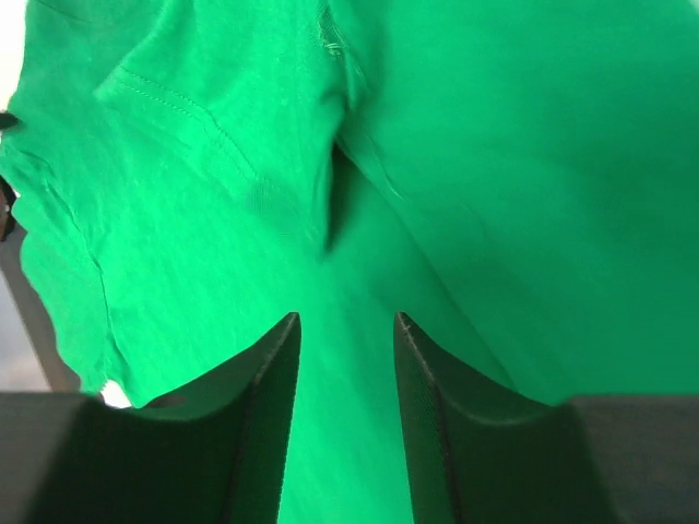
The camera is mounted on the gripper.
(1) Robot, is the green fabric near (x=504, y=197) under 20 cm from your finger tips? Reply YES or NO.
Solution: YES.
